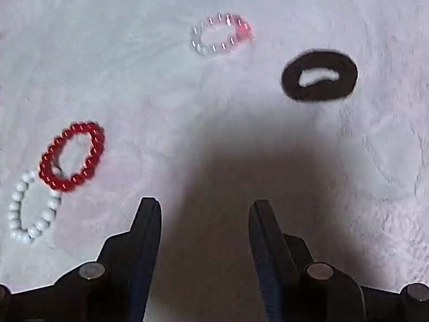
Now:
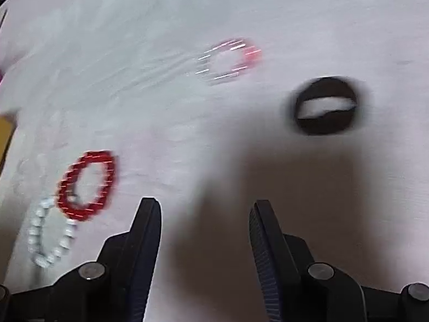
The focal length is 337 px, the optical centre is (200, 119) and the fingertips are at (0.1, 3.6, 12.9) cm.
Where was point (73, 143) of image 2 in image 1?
[56, 116]
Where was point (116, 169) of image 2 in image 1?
[103, 140]
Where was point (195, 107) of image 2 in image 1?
[187, 77]
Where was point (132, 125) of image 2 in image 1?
[120, 96]
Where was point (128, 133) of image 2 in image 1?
[117, 103]
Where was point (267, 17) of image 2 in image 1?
out of view
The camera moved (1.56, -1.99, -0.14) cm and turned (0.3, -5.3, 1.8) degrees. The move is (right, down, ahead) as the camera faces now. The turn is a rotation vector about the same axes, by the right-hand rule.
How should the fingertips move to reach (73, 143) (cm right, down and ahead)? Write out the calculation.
Same point in image 1: (56, 116)
Lens distortion: too large to triangulate
Depth: about 30.2 cm
Right of the camera: about -12.0 cm
Down from the camera: about 2.3 cm
From the fingertips = (right, down, depth) - fingertips = (-12.0, 2.3, 30.2) - (0.1, 3.6, 12.9) = (-12.1, -1.3, 17.3) cm
Between the fingers? no
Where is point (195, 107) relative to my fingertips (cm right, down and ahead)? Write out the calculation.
Same point in image 1: (187, 77)
Lens distortion: small
Corrected for the turn = (187, 77) rotated by (-0.3, 5.3, -1.8) degrees = (217, 79)
Parallax in y = 79 - 107 = -28 px
Pixels from centre = 79 - 119 = -40 px
Depth = (focal length * move down - pixels from centre * move ahead) / parallax = (337 * (-1.99) - (-40) * (-0.14)) / (-28) = (-670.63 - 5.6) / (-28) = -676.23 / (-28) = 24.2 cm
Right of the camera = (x - centre x) * depth / focal length = (195 - 200) * 24.2 / 337 = -0.4 cm
Down from the camera = (y - centre y) * depth / focal length = (107 - 119) * 24.2 / 337 = -0.9 cm
From the fingertips = (right, down, depth) - fingertips = (-0.4, -0.9, 24.2) - (0.1, 3.6, 12.9) = (-0.5, -4.5, 11.3) cm
Between the fingers? no
